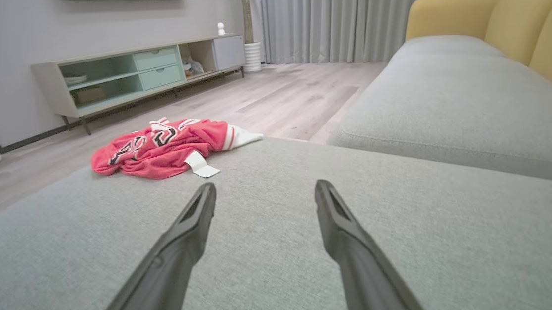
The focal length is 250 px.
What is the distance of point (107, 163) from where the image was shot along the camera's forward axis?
1.216 feet

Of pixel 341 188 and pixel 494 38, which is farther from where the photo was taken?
pixel 494 38

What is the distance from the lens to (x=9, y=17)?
146.1 cm

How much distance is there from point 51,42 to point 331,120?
81.98 inches

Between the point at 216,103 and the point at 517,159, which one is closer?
the point at 517,159

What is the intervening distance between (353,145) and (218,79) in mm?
2993

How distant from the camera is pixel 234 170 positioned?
1.115 ft

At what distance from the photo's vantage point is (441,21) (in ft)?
7.37

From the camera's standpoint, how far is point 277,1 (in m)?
3.71

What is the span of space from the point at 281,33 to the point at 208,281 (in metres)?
4.18

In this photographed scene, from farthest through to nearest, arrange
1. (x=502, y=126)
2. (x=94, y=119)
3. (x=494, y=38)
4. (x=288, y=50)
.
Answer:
(x=288, y=50), (x=94, y=119), (x=494, y=38), (x=502, y=126)

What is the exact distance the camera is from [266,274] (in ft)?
0.62

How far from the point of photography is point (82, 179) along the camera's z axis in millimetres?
374

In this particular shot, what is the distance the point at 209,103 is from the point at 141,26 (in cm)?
98.3

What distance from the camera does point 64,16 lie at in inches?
68.17

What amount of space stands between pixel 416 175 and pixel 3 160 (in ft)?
7.51

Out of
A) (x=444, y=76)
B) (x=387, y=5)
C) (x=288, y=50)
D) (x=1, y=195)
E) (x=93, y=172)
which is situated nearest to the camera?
(x=93, y=172)

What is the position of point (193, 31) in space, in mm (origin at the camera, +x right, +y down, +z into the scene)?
(-928, -1387, 2782)

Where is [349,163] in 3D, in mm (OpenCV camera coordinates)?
(100, 13, 342)

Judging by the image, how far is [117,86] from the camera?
2.13 metres

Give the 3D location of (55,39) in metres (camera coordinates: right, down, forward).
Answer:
(-1.622, -0.859, 1.710)

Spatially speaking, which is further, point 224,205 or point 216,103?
point 216,103

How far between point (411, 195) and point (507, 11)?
211.3 cm
